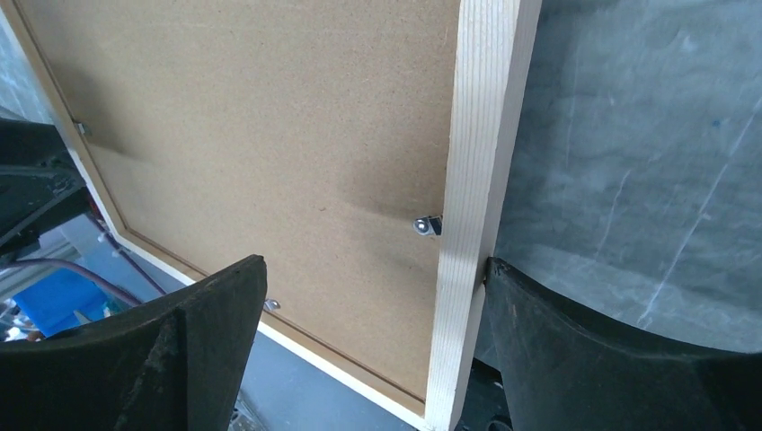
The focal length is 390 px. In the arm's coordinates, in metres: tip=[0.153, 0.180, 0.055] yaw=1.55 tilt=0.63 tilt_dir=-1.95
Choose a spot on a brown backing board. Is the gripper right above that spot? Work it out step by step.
Brown backing board: pixel (262, 107)
Spot straight below the gripper: (412, 223)
Offset right in the image ~ -0.087 m
Offset up in the image ~ 0.031 m
Image right, in the arm's axes = (cos(yaw), sin(yaw)) = (cos(1.55), sin(1.55)) = (0.021, 1.000)
Image up, in the arm's axes = (-sin(yaw), cos(yaw)) = (-1.000, 0.021)
Move = offset right * image right + offset up * image up = -0.087 * (0.021, 1.000) + 0.031 * (-1.000, 0.021) = (-0.033, -0.086) m
Target = tip + move = (0.153, 0.180) + (-0.033, -0.086) = (0.120, 0.094) m
Distance to move = sqrt((-0.033)**2 + (-0.086)**2) = 0.092 m
Lined up (within 0.02 m)? 0.092 >= 0.02, so no
